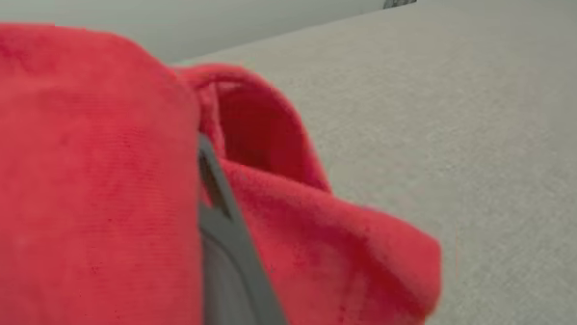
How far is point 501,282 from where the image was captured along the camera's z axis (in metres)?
0.265

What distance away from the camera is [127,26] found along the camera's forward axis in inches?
26.35

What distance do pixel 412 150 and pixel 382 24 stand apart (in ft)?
0.767

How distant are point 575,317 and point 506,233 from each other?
2.00 inches

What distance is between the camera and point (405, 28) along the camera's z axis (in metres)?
0.520

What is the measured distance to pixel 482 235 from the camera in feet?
0.942

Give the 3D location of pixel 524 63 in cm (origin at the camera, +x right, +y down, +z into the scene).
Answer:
(21.5, -9.4, 48.6)

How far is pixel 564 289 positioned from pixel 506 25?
38.0 cm

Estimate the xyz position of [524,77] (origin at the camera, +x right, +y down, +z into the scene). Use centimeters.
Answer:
(20.3, -7.6, 46.0)

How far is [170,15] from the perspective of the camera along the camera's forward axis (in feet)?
2.357

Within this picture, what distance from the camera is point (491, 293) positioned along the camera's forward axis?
10.14 inches

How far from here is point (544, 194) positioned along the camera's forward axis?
12.91 inches

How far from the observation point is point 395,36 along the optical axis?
0.498 metres

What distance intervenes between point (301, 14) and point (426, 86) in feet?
2.004

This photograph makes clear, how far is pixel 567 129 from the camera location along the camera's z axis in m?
0.397

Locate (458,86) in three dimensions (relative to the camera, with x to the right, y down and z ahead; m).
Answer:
(0.136, -0.064, 0.423)
